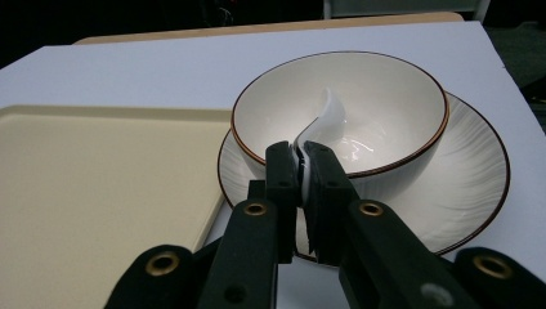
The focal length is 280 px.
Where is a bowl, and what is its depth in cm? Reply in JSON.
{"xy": [392, 95], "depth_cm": 18.1}
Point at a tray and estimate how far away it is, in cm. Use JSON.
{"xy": [111, 192], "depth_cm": 23.5}
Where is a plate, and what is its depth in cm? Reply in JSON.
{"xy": [448, 206], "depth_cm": 16.4}
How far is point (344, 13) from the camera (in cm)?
153.6
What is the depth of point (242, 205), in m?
0.074
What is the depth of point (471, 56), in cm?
30.2
